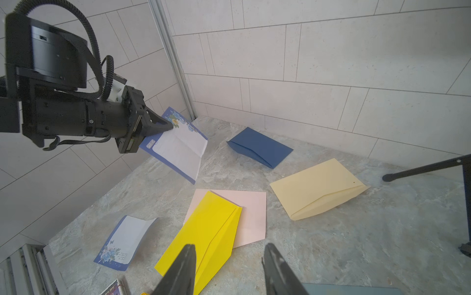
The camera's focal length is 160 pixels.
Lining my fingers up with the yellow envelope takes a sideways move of 0.06 m to the left.
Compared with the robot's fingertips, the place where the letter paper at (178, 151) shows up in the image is higher.
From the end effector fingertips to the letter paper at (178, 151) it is 0.26 m.
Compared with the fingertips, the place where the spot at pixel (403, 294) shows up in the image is lower.
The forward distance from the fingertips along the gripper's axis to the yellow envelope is 0.23 m.
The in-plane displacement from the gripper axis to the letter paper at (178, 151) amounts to 0.10 m to the left and 0.05 m down.
